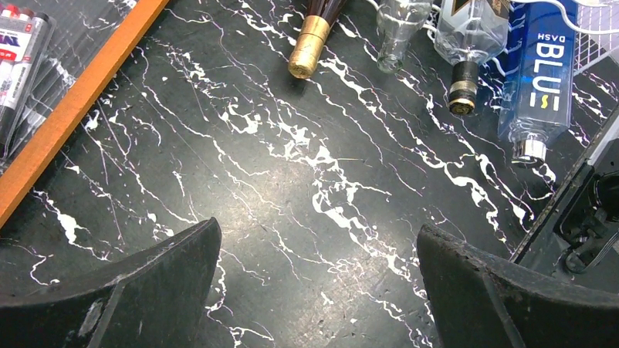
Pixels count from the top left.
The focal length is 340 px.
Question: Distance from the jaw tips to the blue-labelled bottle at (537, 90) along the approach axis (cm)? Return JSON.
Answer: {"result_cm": 24.7}

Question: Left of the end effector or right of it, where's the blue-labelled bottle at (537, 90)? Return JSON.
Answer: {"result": "right"}

